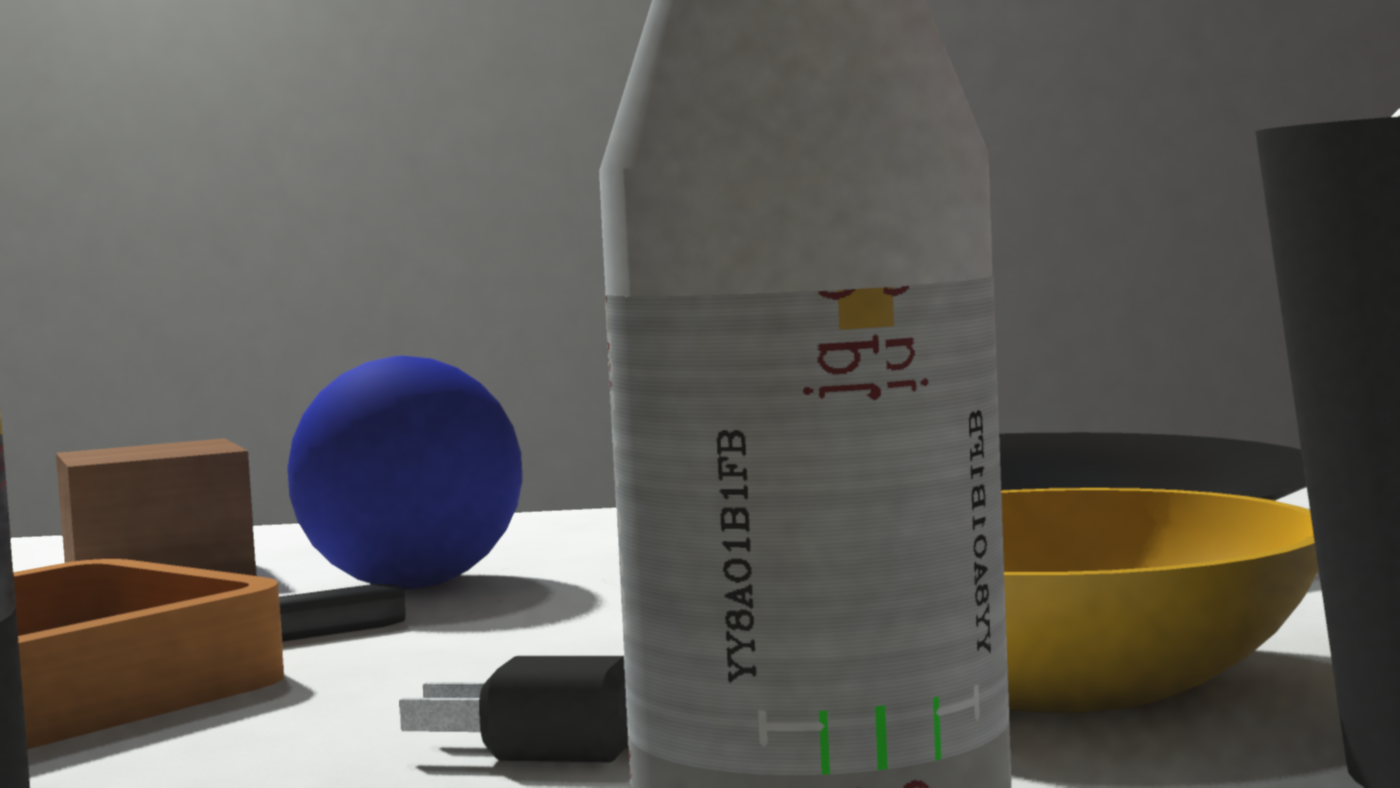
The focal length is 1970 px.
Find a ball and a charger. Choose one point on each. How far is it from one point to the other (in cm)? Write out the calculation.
Ball: pixel (404, 472), depth ≈ 53.1 cm
Charger: pixel (533, 709), depth ≈ 36.9 cm
Gap across the image ≈ 6.2 cm
Depth gap = 53.1 - 36.9 = 16.2 cm
Straight-line distance = sqrt(gap across the image^2 + depth gap^2) = sqrt(6.2^2 + 16.2^2) = 17.3 cm
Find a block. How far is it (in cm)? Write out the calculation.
Position in the image: (159, 505)
Edges: (61, 519), (251, 506)
Apparent size = sqrt((251 - 61)^2 + (519 - 506)^2) = 190 px
Actual size ≈ 5.5 cm
Depth = focal length * actual size / apparent size = 1970 * 5.5 / 190 = 57.0 cm
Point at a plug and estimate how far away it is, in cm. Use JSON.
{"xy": [341, 610], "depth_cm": 50.3}
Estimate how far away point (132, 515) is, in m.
0.581
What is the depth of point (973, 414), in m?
0.236
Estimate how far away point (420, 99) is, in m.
3.283
